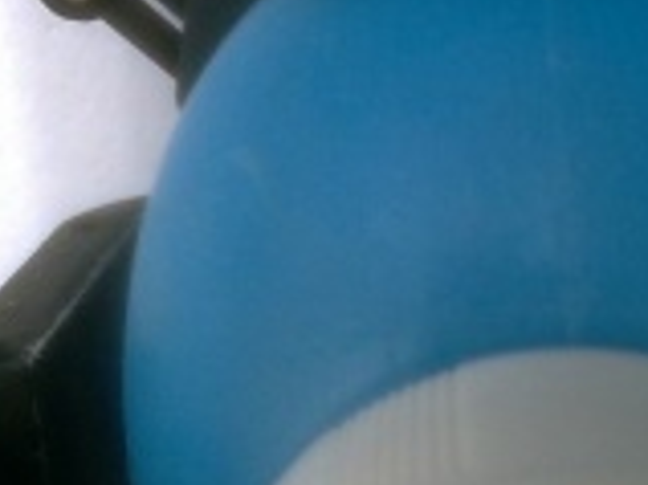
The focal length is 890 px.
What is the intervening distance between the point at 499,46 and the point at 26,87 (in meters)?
0.190

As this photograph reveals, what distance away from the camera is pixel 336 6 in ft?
0.271

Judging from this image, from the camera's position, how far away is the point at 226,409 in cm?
7.8

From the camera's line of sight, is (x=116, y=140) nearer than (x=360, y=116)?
No

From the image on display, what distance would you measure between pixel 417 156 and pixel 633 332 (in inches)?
0.89

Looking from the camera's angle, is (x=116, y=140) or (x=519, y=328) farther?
(x=116, y=140)

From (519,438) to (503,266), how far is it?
0.054ft

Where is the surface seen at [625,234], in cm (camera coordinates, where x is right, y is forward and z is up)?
(2.5, 7.1, 0.1)

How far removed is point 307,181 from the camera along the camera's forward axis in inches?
3.02

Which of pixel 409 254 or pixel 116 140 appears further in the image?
pixel 116 140

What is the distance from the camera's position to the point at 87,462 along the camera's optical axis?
0.092 m

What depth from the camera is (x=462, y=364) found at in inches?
2.73

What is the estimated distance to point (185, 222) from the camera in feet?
0.272

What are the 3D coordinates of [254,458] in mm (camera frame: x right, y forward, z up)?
(-6, 76, -18)

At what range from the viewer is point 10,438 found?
84 millimetres

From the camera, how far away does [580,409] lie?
0.061 metres

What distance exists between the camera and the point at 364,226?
7.4 cm

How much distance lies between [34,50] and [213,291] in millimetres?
178

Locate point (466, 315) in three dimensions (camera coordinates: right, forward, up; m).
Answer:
(0.012, 0.071, -0.006)

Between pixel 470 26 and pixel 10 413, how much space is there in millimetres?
55
